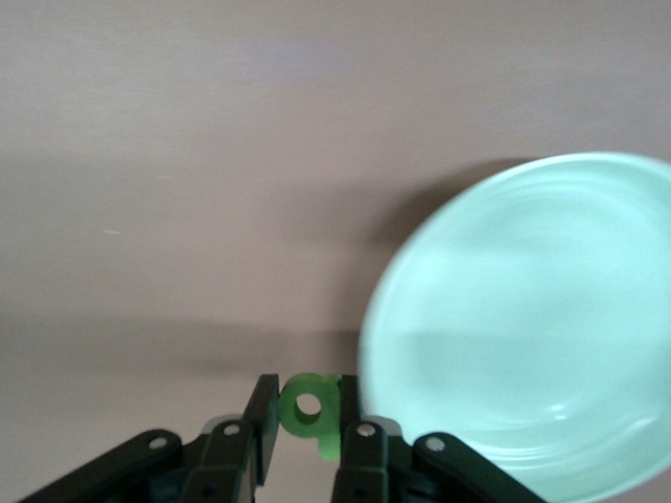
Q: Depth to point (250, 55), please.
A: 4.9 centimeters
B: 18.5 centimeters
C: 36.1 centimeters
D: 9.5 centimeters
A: B
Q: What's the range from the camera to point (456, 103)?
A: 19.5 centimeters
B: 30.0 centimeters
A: A
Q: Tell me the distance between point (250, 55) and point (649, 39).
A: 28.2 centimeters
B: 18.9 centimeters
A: B
